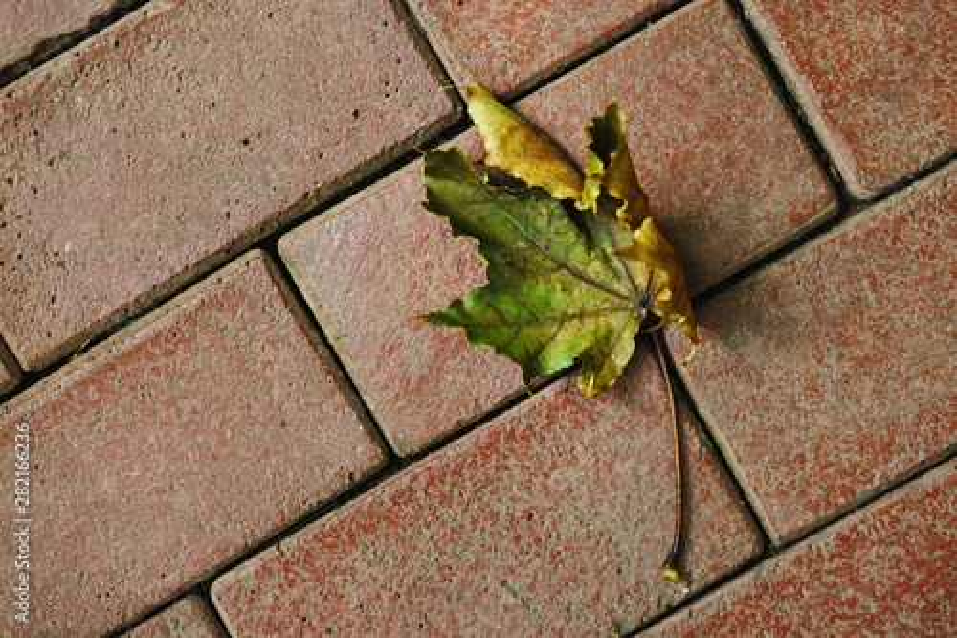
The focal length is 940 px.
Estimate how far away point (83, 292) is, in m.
0.40
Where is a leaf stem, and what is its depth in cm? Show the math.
Position in the image: (678, 506)
Edge pixels: (659, 332), (678, 579)
Apparent span = √((678 - 659)² + (579 - 332)²) = 248 px
Actual span ≈ 9.7 cm
Distance = focal length · actual span / apparent span = 940 · 9.7 / 248 = 36.8 cm
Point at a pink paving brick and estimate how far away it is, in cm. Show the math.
Position in the image: (508, 531)
Edge pixels: (217, 608), (722, 478)
Apparent span = √((722 - 217)² + (608 - 478)²) = 521 px
Actual span ≈ 21.1 cm
Distance = focal length · actual span / apparent span = 940 · 21.1 / 521 = 38.1 cm
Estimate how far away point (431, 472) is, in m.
0.38
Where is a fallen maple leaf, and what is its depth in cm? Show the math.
Position in the image: (557, 250)
Edge pixels: (469, 89), (626, 361)
Apparent span = √((626 - 469)² + (361 - 89)²) = 314 px
Actual span ≈ 11.6 cm
Distance = focal length · actual span / apparent span = 940 · 11.6 / 314 = 34.7 cm
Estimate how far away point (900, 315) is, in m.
0.37
